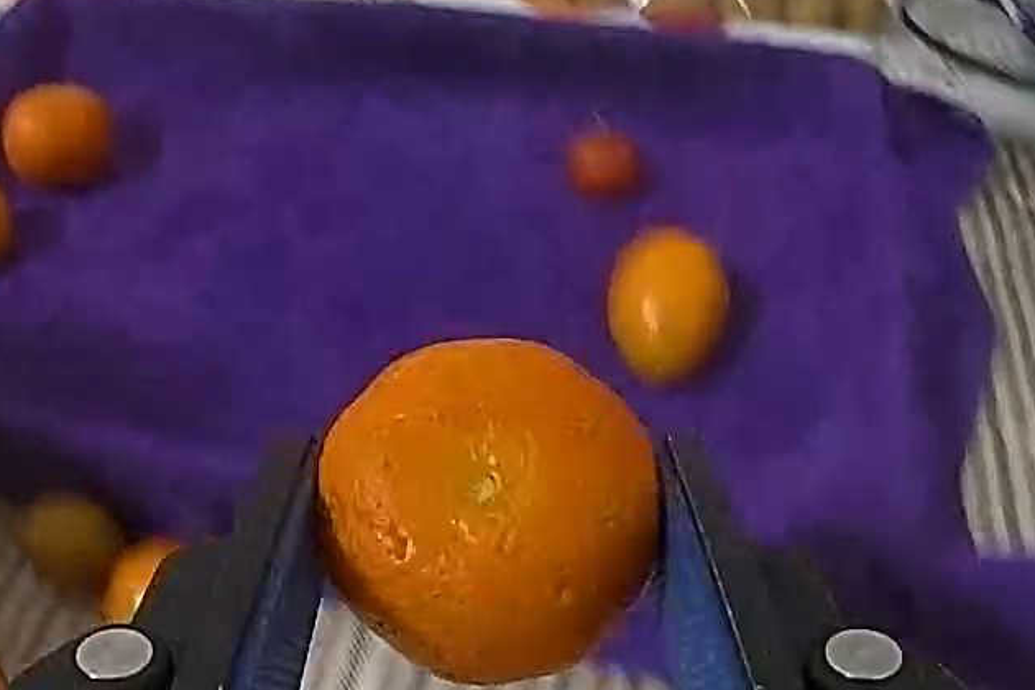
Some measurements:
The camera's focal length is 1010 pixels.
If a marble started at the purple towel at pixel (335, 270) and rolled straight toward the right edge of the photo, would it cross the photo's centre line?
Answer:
yes
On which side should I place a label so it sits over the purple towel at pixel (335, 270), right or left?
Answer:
left
